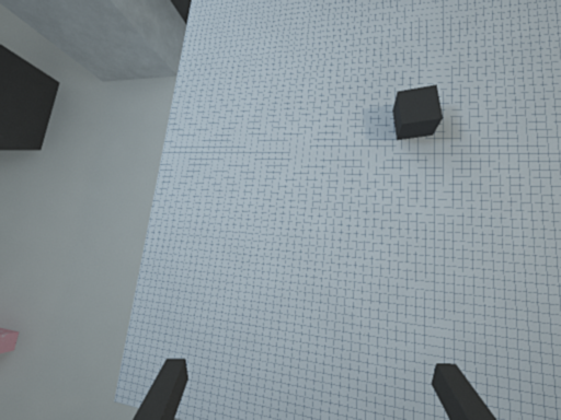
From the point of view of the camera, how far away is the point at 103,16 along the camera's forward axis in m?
1.173

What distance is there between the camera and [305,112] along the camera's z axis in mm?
436

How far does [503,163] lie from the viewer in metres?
0.355

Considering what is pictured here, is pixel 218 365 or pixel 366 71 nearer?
pixel 218 365

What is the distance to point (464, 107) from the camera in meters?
0.381

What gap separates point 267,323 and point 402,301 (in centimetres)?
17.5

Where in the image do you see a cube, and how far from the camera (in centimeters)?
(416, 112), 34.9 centimeters

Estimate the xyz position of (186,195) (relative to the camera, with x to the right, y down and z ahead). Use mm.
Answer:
(-149, -24, 456)

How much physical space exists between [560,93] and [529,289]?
9.74 inches

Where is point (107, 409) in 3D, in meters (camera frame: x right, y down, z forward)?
(-0.736, 0.853, 1.219)

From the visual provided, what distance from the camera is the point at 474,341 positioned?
0.324 metres

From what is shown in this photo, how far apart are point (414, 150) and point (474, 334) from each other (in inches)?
9.19

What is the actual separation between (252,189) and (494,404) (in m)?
0.384

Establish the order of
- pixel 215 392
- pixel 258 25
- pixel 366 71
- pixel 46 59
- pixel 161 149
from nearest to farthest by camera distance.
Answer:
pixel 215 392 < pixel 366 71 < pixel 258 25 < pixel 161 149 < pixel 46 59

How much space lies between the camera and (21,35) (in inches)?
75.50

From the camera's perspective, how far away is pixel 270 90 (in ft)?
1.507

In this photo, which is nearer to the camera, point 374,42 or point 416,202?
point 416,202

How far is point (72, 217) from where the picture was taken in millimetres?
1485
